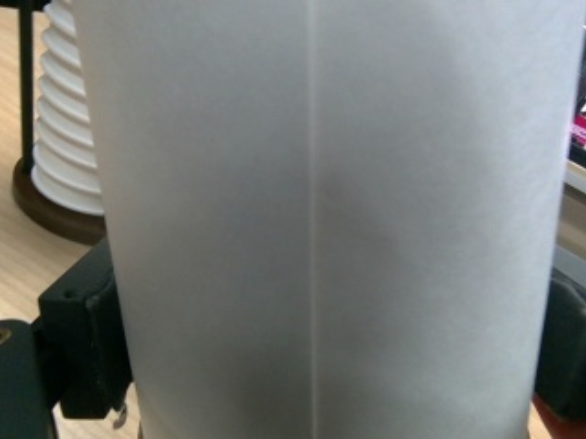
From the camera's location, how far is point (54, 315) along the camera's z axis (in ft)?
0.208

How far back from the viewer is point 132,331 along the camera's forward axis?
6.5 cm

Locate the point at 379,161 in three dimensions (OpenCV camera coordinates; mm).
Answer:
(10, -6, 45)

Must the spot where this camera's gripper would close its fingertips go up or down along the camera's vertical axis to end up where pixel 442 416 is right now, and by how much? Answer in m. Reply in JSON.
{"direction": "down", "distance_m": 0.022}

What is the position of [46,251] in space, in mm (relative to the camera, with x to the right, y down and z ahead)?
(-137, 18, 217)

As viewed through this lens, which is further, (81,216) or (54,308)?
(81,216)

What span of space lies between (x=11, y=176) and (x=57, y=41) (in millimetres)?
97

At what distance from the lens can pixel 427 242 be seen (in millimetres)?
49

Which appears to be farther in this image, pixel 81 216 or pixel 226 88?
pixel 81 216

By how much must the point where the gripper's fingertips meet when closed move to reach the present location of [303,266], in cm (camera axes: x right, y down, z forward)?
(-0.5, -0.1, -6.2)

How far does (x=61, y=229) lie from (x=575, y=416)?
0.243 metres

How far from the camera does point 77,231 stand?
0.228 meters

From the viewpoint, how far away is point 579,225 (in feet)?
4.864

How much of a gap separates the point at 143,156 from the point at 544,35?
0.049 metres

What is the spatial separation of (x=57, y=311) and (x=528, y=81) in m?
0.074

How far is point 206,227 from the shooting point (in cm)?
5.0

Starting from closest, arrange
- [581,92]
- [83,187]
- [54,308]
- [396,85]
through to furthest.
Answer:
[396,85], [54,308], [83,187], [581,92]

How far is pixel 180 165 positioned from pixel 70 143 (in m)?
0.199

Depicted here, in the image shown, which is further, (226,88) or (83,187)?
(83,187)

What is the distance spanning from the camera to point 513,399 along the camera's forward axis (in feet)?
0.204

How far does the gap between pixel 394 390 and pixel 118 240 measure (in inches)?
1.80

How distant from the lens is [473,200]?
4.8 cm

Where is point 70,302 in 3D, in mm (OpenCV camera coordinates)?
(-36, 13, 63)

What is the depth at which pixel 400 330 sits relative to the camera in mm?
52

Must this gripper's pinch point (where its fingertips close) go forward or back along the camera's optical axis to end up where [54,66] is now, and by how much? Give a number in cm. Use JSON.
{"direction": "forward", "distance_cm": 8.6}

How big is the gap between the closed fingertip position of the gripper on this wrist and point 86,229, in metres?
0.173

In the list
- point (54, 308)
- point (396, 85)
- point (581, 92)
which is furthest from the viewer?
point (581, 92)
